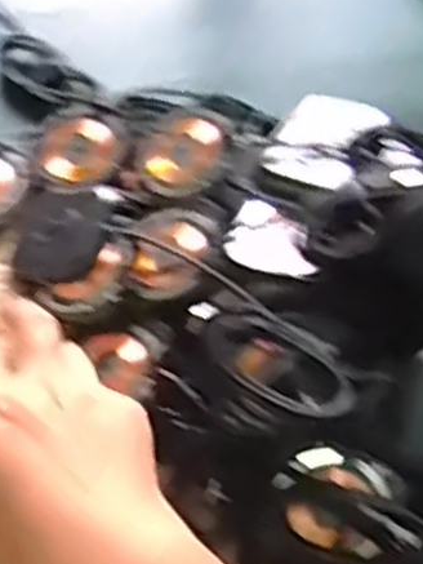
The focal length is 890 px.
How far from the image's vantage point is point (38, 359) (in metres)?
0.392

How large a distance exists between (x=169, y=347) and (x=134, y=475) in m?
0.104

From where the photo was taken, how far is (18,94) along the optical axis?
0.573 metres

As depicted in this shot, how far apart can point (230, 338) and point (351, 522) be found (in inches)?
4.06

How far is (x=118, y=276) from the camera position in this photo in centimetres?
47.2

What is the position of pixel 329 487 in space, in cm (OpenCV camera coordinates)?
(5.5, 9.6, 41.8)

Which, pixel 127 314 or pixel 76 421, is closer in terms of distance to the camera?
pixel 76 421

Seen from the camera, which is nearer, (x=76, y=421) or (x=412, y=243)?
(x=76, y=421)

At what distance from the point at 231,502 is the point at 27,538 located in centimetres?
13.1

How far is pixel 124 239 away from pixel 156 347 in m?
0.066

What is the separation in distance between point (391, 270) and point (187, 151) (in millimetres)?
135

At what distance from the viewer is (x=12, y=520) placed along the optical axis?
0.343 meters

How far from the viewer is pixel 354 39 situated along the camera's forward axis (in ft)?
2.918

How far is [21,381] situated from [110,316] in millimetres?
92

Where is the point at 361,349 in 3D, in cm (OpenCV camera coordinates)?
(7.3, 3.4, 45.2)

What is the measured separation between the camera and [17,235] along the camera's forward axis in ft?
1.652

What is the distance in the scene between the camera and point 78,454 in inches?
13.98

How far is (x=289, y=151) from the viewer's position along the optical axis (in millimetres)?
514

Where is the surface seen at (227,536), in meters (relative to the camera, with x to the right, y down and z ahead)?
(0.009, 0.126, 0.435)

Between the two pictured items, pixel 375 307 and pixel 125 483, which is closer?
pixel 125 483

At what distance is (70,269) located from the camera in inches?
18.96
